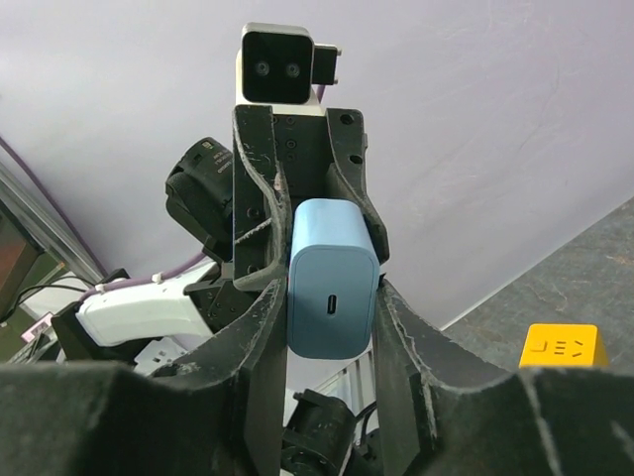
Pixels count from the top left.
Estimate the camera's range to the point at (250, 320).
That's 10.4 cm.
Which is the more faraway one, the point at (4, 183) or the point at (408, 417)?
That would be the point at (4, 183).
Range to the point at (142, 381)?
Somewhere near 4.0 cm.
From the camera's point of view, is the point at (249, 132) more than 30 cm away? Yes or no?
no
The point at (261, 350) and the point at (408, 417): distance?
Around 3.2 cm, point to point.
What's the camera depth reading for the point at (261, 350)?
8.6 cm or so.
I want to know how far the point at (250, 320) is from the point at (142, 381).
Roughly 6.4 cm.
